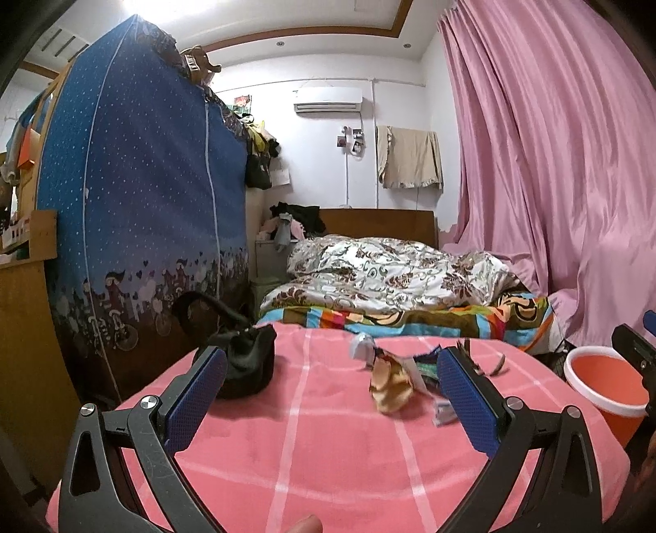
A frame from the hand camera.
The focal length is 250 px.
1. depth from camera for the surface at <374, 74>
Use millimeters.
I'd estimate 2484 millimeters.
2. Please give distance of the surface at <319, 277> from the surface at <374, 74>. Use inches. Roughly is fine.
approx 117 inches
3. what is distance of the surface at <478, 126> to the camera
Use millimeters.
That's 1354 millimeters.
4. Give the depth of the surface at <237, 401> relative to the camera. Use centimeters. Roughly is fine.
About 25 centimeters from the camera.
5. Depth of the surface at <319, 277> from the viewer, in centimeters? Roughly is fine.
Roughly 139 centimeters from the viewpoint.
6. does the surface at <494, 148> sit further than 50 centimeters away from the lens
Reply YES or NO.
YES
